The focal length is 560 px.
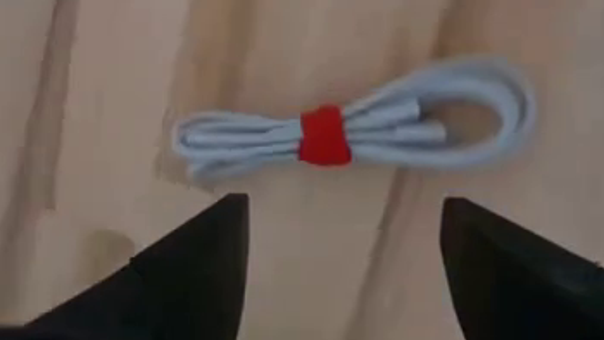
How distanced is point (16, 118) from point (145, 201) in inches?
2.57

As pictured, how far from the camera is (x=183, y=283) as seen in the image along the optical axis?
0.071 m

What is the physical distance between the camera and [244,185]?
22.5 centimetres

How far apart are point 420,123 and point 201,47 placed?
0.292 ft

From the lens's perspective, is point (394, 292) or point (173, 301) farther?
point (394, 292)

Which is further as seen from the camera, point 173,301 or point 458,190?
point 458,190

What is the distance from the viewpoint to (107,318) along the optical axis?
2.44 inches

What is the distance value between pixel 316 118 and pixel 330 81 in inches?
0.70

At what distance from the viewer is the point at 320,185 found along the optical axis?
0.221m

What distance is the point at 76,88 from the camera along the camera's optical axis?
0.227 meters

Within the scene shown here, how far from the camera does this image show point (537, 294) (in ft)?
0.243

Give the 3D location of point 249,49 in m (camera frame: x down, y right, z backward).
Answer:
(-0.047, -0.020, -0.213)

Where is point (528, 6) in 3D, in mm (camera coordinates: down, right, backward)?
(-59, 81, -196)

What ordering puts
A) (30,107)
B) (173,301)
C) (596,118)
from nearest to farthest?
(173,301) → (596,118) → (30,107)

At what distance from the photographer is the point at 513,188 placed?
0.211 m

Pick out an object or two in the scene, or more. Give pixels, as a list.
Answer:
- white cable (351, 133)

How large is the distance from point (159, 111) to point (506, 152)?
0.445 ft

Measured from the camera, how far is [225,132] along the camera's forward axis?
0.216 m
